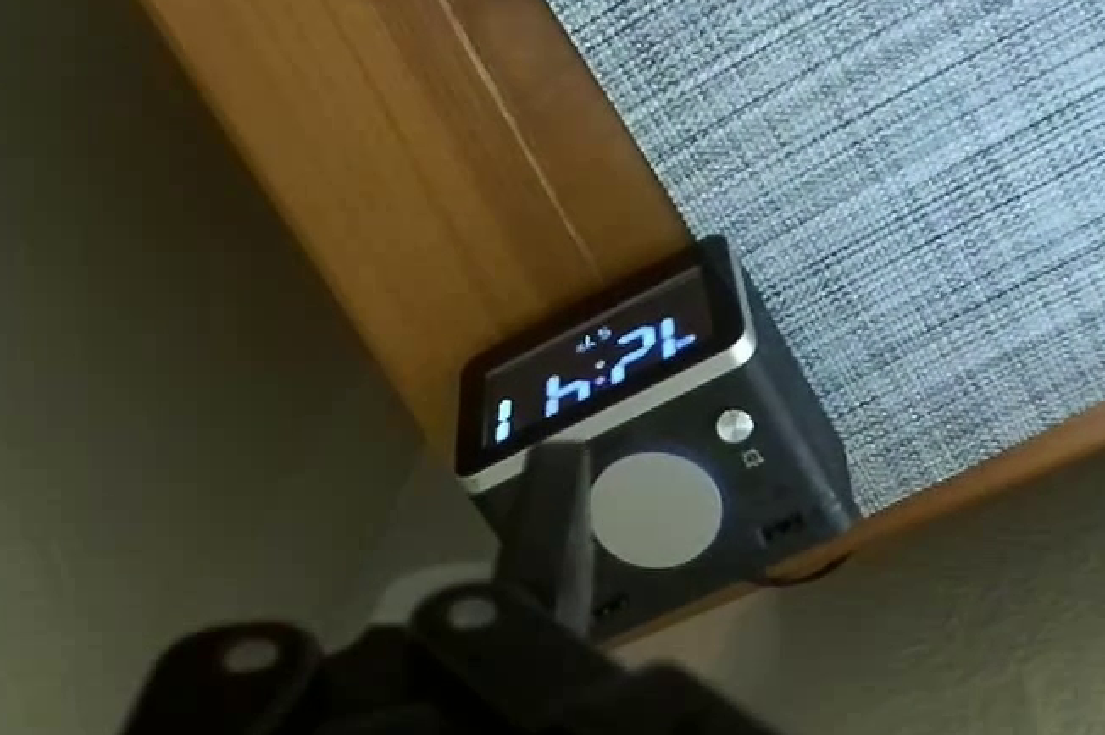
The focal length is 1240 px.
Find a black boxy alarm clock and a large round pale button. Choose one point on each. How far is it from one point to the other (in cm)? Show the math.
Black boxy alarm clock: at (658, 376), depth ≈ 35.7 cm
Large round pale button: at (658, 495), depth ≈ 36.0 cm
Offset across the image ≈ 3.5 cm
Depth offset = 36.0 - 35.7 = 0.3 cm
Distance = √(offset across the image² + depth offset²) = √(3.5² + 0.3²) = 3.5 cm
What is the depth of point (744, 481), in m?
0.36
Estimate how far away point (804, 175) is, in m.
0.39
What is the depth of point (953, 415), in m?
0.42
